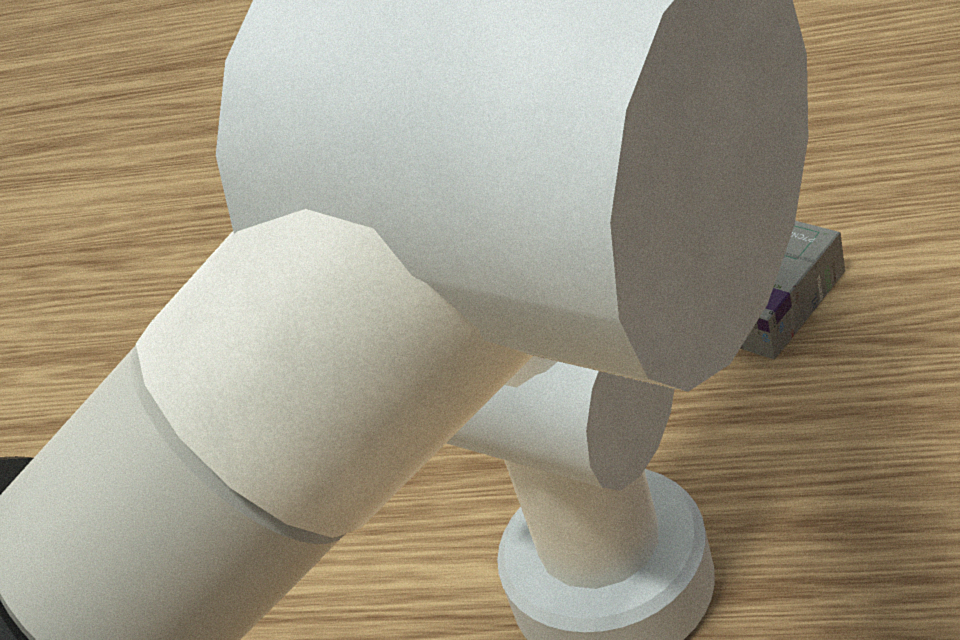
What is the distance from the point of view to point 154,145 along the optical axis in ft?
3.435

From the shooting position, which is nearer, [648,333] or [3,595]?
[648,333]

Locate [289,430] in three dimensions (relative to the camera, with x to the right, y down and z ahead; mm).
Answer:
(-31, 18, 238)

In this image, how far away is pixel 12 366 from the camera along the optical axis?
0.891m

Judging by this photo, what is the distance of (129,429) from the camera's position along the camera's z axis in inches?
9.74

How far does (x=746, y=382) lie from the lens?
72.5 cm

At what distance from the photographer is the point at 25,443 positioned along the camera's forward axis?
833 millimetres

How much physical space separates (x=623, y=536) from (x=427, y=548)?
0.133 meters

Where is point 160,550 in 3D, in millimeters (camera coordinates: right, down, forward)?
(-54, 39, 246)

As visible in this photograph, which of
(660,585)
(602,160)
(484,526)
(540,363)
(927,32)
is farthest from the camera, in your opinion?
(927,32)

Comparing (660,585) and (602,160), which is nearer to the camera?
(602,160)

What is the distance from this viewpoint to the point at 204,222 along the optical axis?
0.956 metres

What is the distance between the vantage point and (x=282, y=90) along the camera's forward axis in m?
0.234

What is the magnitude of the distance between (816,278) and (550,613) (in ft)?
0.792

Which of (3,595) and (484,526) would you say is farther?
(484,526)

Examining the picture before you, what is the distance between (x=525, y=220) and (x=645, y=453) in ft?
1.196

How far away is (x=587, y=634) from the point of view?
600 millimetres

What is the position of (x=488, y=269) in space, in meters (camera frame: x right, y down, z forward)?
(0.001, -0.008, 0.220)

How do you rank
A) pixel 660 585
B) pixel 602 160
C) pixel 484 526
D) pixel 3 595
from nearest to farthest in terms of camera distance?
pixel 602 160
pixel 3 595
pixel 660 585
pixel 484 526

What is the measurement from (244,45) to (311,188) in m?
0.027

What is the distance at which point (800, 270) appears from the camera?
73.3 centimetres

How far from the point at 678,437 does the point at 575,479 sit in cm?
17.4

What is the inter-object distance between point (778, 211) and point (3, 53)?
3.579 ft
